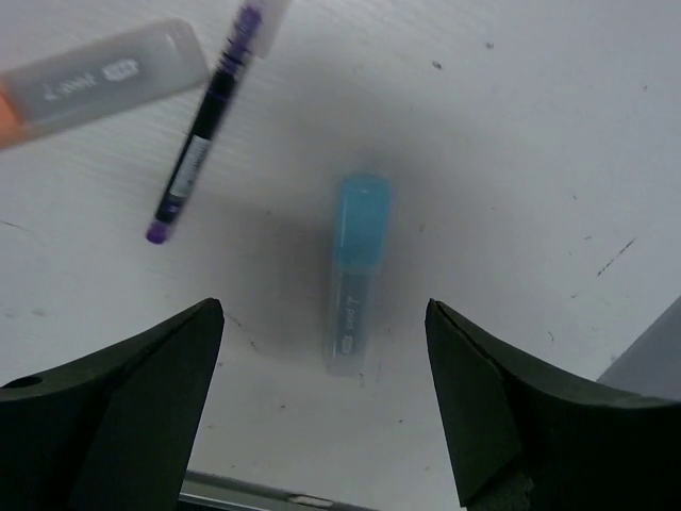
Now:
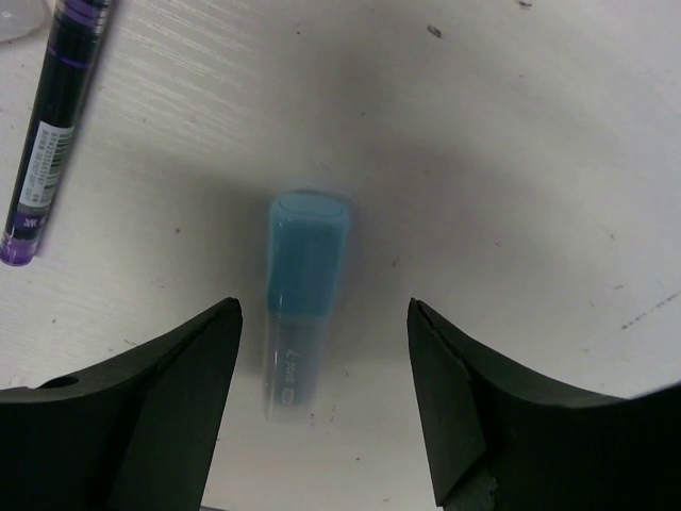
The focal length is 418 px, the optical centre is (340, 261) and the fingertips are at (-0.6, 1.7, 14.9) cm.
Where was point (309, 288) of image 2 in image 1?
[364, 241]
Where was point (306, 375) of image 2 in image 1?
[361, 325]
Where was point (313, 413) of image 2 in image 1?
[362, 373]
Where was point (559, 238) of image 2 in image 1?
[536, 202]
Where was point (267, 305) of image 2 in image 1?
[334, 255]
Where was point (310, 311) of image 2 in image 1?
[364, 261]
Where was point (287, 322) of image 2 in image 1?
[347, 272]
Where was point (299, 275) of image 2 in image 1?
[358, 230]
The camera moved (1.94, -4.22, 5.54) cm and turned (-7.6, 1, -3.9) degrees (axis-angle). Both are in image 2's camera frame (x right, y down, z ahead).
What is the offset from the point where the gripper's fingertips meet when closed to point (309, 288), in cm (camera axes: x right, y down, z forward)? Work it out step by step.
Same point in image 1: (364, 241)
Lens distortion: small
Without the rotation = (364, 241) rotated by (7.6, -1, 3.9) degrees = (360, 186)
Parallax in y = 186 − 288 = -102 px
Pixels from centre = 186 − 261 = -75 px
Depth = (focal length × move down − pixels from centre × move ahead) / parallax = (418 × (-4.22) − (-75) × 5.54) / (-102) = (-1763.96 − (-415.5)) / (-102) = -1348.46 / (-102) = 13.2 cm
Right of the camera = (x − centre x) × depth / focal length = (309 − 340) × 13.2 / 418 = -1.0 cm
Down from the camera = (y − centre y) × depth / focal length = (288 − 261) × 13.2 / 418 = 0.9 cm
Offset = (right, down, depth) − fingertips = (-1.0, 0.9, 13.2) − (-0.6, 1.7, 14.9) = (-0.4, -0.8, -1.7) cm
Would the fingertips close on that exact spot? no
